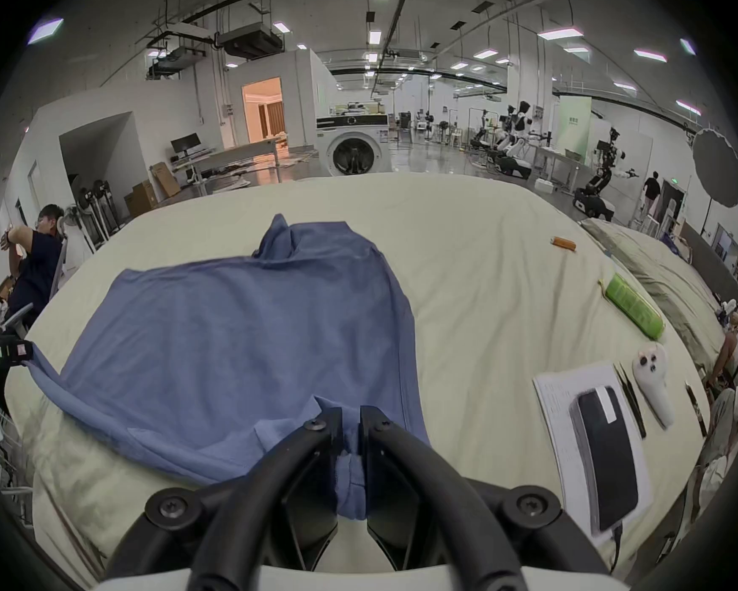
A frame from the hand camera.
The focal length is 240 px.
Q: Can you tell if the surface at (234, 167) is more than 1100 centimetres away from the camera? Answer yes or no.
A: no
